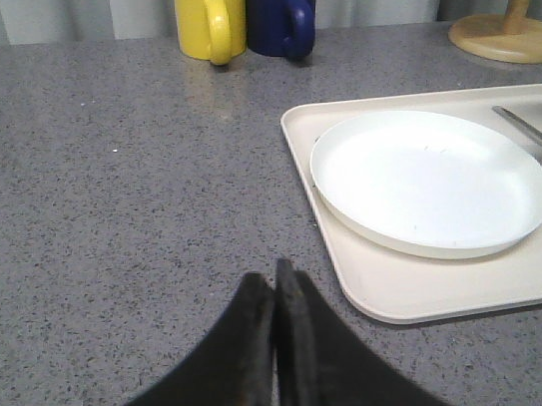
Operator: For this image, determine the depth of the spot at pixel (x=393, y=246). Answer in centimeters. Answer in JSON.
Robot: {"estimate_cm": 34.3}
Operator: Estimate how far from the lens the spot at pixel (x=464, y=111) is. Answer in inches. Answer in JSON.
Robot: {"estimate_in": 19.8}
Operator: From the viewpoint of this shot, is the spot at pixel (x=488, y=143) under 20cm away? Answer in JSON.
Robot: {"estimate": false}
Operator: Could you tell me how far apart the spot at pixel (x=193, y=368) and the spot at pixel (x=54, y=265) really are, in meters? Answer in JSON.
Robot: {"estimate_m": 0.295}
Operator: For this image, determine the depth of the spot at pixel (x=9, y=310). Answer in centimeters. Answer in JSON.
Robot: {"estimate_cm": 30.9}
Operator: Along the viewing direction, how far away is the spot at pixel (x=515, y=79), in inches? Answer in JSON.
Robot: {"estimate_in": 22.1}
